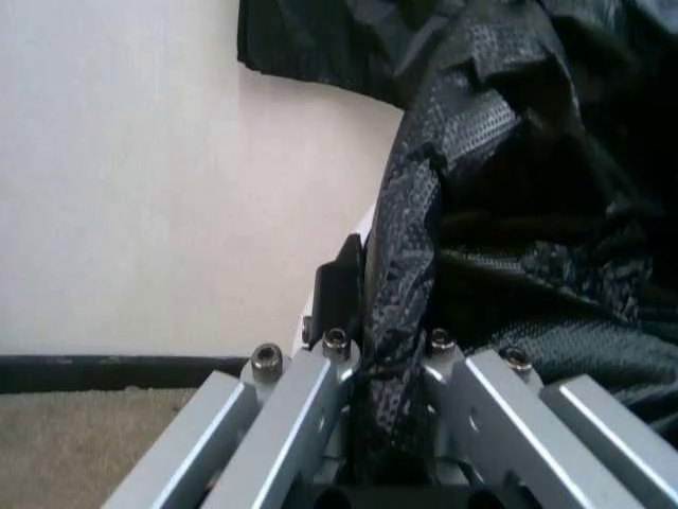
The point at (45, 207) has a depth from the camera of 16 inches.
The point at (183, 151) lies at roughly 16 inches from the camera.
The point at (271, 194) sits 18 inches from the camera.
